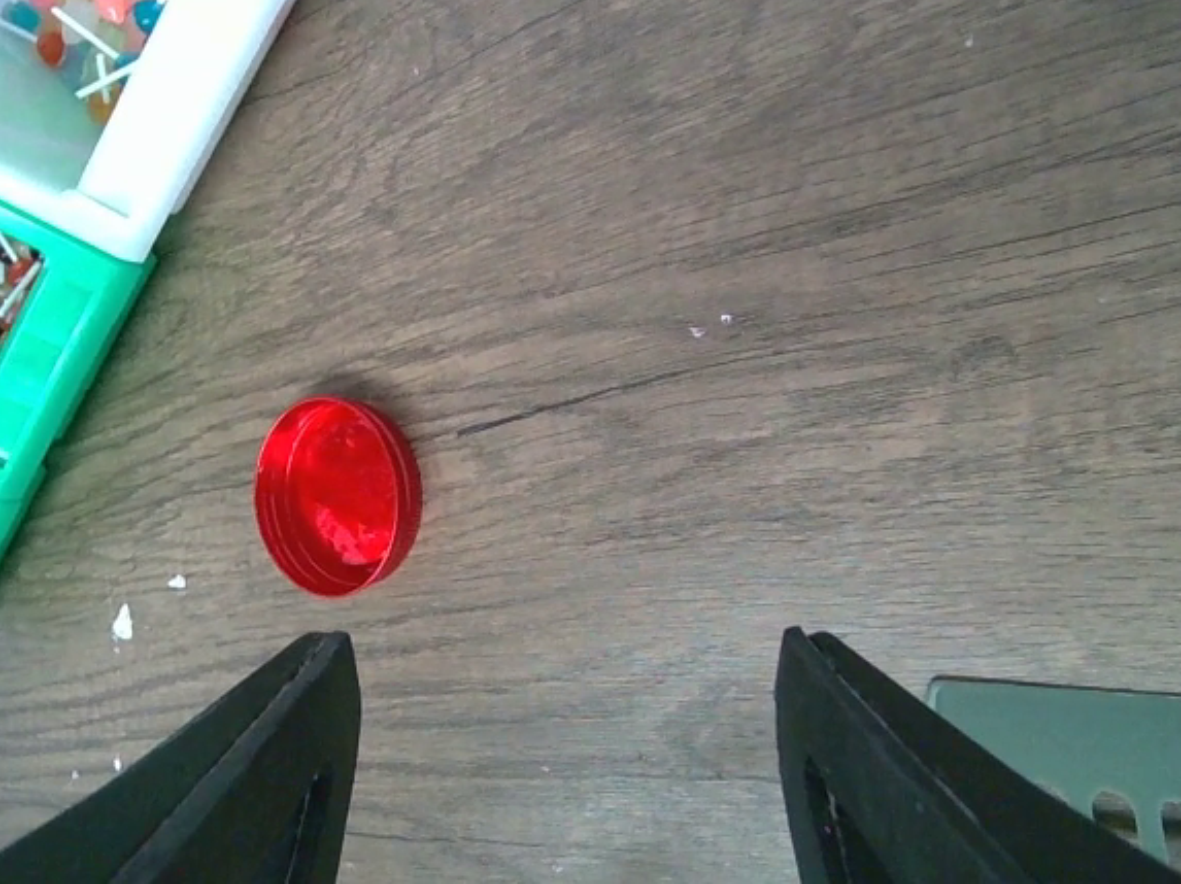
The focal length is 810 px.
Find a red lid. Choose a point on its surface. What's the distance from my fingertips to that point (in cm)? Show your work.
Where the fingertips would meet: pixel (565, 679), depth ≈ 9.5 cm
Red lid: pixel (339, 493), depth ≈ 27.2 cm
Forward = object depth − fingertip depth = 27.2 − 9.5 = 17.7 cm
Right of the fingertips ≈ -7.4 cm
Down from the fingertips ≈ 0.1 cm
Straight-line distance = √(forward² + right² + down²) = √(17.7² + (-7.4)² + 0.1²) = 19.2 cm
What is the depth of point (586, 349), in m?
0.226
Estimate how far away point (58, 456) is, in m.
0.361
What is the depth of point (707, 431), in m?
0.208
